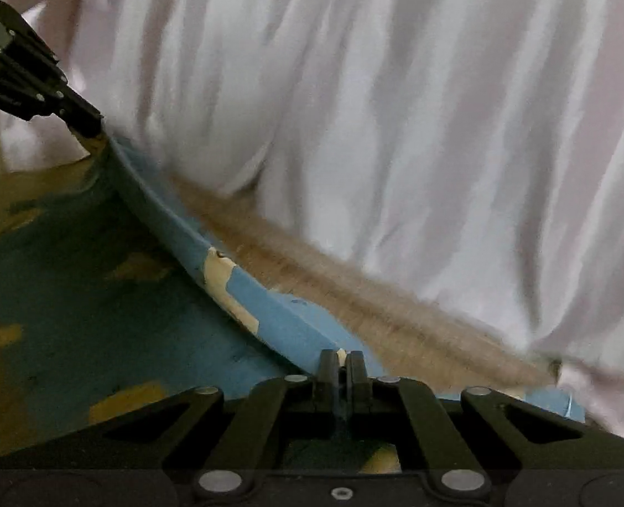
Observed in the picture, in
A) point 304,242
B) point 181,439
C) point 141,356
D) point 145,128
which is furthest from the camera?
point 145,128

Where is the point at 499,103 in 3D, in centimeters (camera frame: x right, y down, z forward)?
(16.2, -13.3, 31.9)

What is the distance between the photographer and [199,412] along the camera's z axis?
7.7 centimetres

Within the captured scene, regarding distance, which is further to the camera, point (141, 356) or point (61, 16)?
point (61, 16)

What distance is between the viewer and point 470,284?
397mm

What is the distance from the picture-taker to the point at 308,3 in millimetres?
379

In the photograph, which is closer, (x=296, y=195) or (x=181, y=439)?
(x=181, y=439)

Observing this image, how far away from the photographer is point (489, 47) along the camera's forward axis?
0.992 feet

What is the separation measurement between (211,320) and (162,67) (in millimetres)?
332

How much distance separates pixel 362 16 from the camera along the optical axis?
332 millimetres

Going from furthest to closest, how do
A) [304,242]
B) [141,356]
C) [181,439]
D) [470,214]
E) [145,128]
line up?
1. [145,128]
2. [304,242]
3. [470,214]
4. [141,356]
5. [181,439]

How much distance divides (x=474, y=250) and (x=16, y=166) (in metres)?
0.504

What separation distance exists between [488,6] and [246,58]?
0.260m

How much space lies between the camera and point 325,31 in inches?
13.89

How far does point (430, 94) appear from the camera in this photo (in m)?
0.340

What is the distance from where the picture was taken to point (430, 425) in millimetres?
72

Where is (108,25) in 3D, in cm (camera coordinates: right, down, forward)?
(-25.8, -28.2, 41.3)

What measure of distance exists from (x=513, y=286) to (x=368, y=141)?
7.96 inches

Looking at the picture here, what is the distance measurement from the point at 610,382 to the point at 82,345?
1.528 feet

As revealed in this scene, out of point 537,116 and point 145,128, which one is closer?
point 537,116

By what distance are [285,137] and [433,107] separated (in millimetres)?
153

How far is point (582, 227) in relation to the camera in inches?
12.68

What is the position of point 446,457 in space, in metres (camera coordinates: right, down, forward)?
(0.022, 0.034, 0.060)
